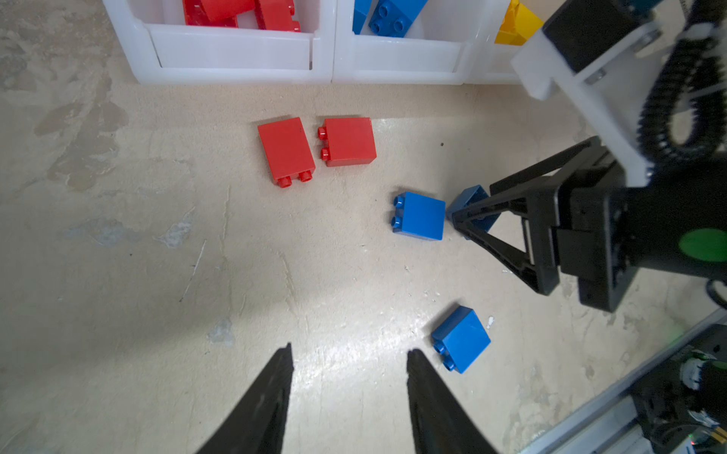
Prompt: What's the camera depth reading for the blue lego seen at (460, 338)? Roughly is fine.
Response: 8 inches

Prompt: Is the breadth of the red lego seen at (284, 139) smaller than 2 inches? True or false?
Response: true

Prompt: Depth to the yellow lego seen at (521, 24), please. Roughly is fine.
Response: 10 inches

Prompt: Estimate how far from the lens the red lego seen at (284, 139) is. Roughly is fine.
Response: 7 inches

